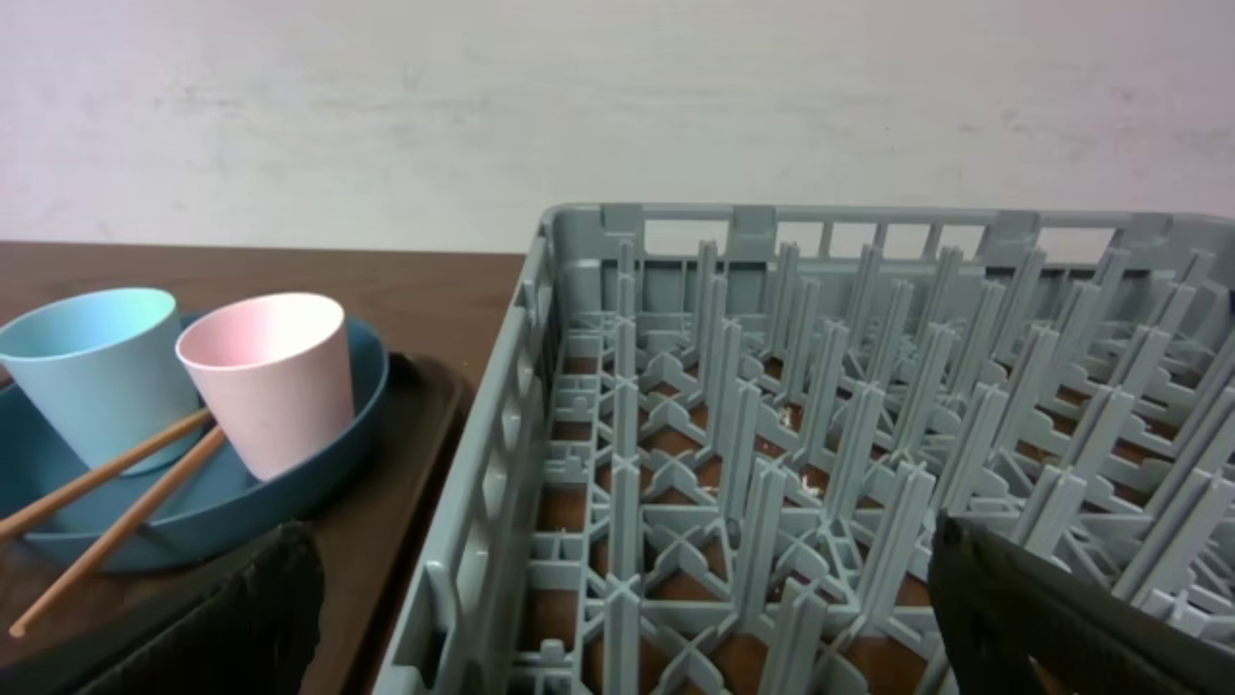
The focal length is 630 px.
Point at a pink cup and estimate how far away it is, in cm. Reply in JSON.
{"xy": [298, 392], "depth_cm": 29.6}
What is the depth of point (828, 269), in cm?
43.7
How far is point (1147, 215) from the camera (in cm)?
41.1
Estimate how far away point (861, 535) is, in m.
0.296
